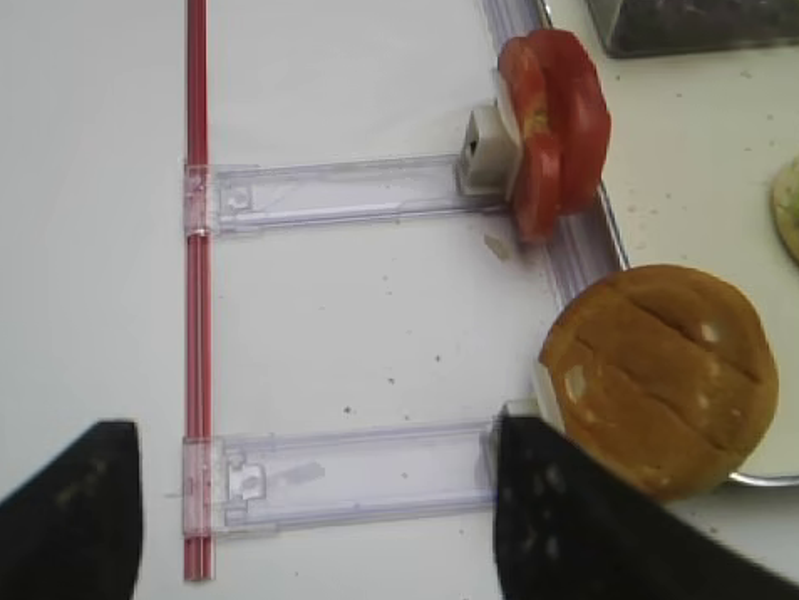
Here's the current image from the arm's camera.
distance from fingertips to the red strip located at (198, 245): 26 centimeters
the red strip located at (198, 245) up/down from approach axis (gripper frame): down 5 centimeters
